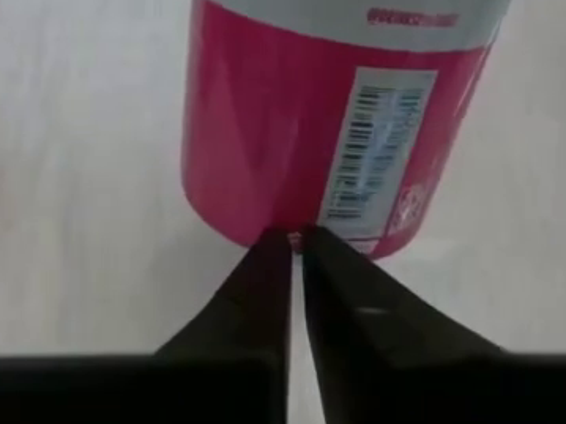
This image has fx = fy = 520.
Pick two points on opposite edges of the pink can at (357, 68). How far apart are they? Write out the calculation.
True size ≈ 5.9 cm
Edge pixels: (188, 59), (478, 76)
Size in pixels = √((478 − 188)² + (76 − 59)²) = 290 px
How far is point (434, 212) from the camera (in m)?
0.186
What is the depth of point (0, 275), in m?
0.161
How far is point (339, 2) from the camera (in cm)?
8.6
